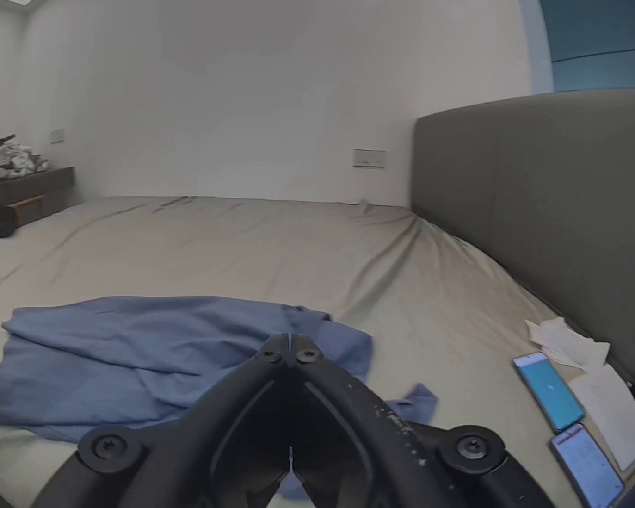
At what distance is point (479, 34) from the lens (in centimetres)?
96.4

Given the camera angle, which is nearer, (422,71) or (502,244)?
(502,244)

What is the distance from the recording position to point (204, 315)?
0.435m

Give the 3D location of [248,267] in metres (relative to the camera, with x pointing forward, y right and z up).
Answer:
(0.656, -0.176, -0.036)

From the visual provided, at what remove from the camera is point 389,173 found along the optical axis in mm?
1382

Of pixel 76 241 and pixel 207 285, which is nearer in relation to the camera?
pixel 207 285

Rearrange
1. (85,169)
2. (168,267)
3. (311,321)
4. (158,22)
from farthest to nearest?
(85,169)
(158,22)
(168,267)
(311,321)

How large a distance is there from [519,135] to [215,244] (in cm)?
94.5

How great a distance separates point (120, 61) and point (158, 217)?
45.01 inches

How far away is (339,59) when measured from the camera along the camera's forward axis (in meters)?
1.123

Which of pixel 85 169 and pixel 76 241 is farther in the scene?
pixel 85 169

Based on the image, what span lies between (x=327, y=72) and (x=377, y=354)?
1331 mm

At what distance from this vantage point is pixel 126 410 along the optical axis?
0.232 m

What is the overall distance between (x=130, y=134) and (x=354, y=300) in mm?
1582

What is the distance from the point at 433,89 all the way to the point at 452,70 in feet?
0.581

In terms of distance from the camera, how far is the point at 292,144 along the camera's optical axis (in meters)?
1.297

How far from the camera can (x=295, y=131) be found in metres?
1.270

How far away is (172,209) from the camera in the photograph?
1.113 meters

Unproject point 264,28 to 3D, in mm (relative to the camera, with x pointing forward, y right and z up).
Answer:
(1026, -260, 1192)

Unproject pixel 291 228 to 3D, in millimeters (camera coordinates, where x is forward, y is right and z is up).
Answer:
(958, -97, 94)

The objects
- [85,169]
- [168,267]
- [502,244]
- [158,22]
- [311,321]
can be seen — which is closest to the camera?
[311,321]

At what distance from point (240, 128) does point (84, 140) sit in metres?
1.153

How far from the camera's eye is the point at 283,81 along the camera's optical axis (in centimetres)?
116.0
